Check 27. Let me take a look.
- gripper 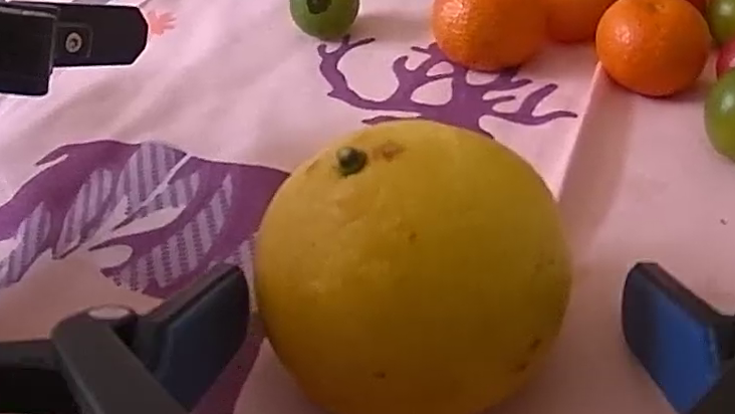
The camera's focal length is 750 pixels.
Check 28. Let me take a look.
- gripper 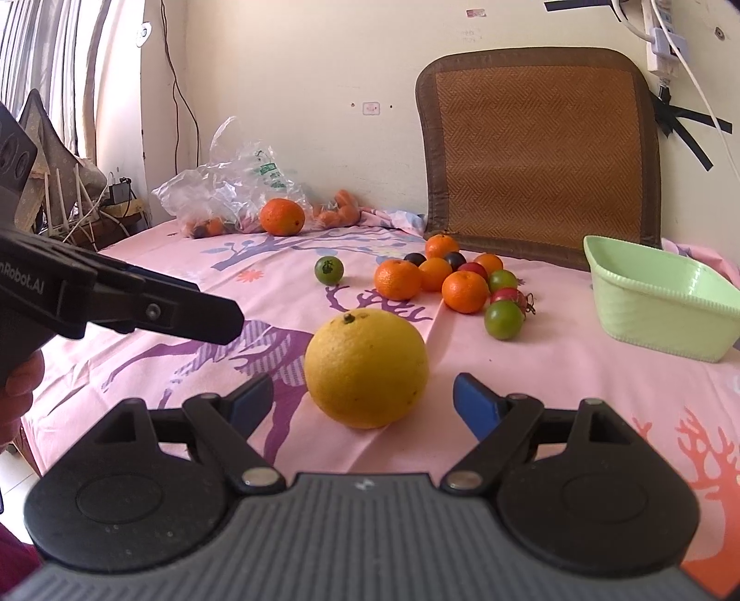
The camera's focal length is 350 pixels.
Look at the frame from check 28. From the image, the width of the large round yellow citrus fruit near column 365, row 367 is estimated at 5.9cm.
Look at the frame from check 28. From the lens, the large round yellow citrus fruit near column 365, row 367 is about 14.6cm away.
